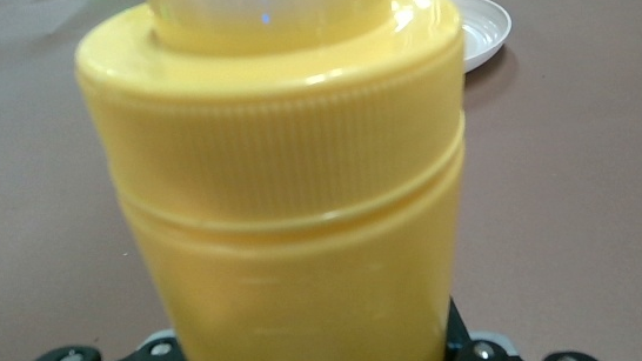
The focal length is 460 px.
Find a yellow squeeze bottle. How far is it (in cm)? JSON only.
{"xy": [289, 151], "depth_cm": 5.7}
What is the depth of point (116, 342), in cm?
21.6
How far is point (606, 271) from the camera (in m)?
0.22
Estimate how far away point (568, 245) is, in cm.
23.3
